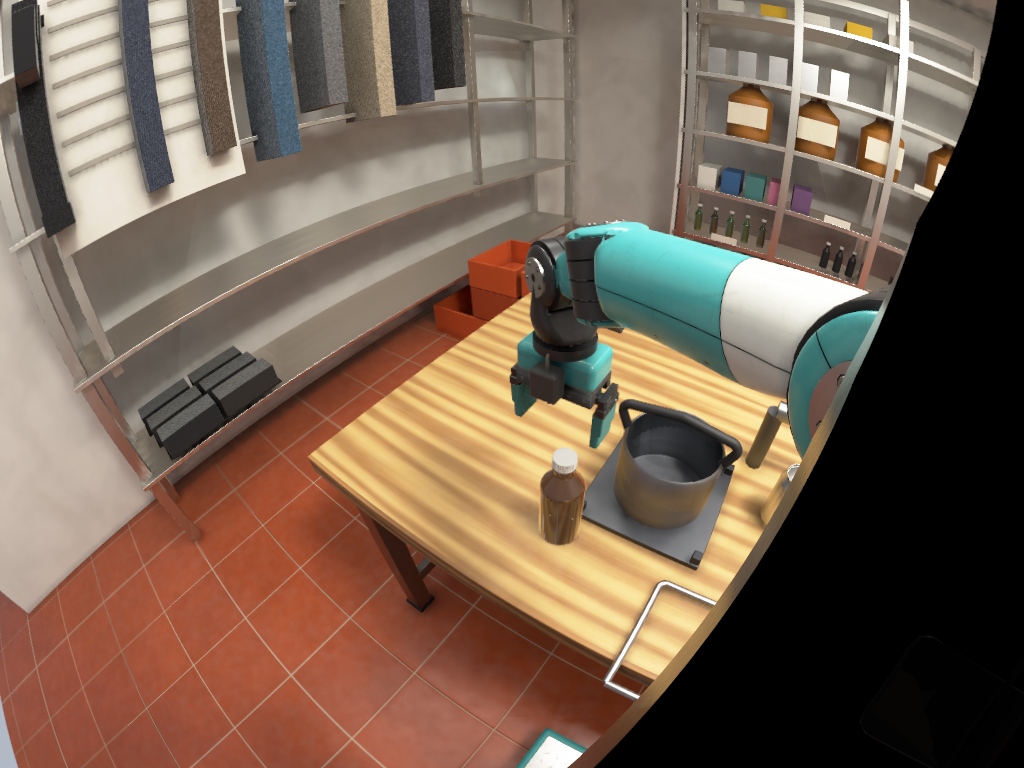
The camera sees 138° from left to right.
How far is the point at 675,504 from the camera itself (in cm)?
58.5

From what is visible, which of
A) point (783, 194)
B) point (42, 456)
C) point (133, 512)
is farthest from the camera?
point (783, 194)

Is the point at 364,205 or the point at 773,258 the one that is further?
the point at 773,258

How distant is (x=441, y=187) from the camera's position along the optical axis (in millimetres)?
2217

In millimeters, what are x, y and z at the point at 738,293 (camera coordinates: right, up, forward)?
(112, 45, 187)

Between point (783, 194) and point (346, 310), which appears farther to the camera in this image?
point (783, 194)

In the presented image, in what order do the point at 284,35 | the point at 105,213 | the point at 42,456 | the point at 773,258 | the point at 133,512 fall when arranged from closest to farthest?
1. the point at 105,213
2. the point at 284,35
3. the point at 42,456
4. the point at 133,512
5. the point at 773,258

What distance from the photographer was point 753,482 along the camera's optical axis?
70.3 centimetres

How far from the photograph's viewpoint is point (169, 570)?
1255 millimetres

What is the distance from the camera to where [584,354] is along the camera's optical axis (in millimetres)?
422

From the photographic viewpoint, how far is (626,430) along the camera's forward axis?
65.1cm

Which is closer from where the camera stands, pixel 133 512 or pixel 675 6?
pixel 133 512

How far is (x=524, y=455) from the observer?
796mm

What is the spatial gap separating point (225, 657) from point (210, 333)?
4.596 feet

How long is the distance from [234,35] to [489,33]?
1713 millimetres

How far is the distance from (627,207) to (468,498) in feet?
12.519

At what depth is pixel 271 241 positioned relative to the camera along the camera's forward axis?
167.9 cm

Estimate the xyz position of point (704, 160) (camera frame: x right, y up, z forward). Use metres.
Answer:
(1.684, 1.956, 3.092)

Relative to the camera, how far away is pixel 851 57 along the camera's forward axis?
1795 millimetres

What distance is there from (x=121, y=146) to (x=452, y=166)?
2.148 m

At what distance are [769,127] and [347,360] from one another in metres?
3.237

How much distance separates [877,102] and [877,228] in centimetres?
120.8

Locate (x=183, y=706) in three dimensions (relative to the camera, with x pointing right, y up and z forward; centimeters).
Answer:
(-112.5, -110.4, 83.1)
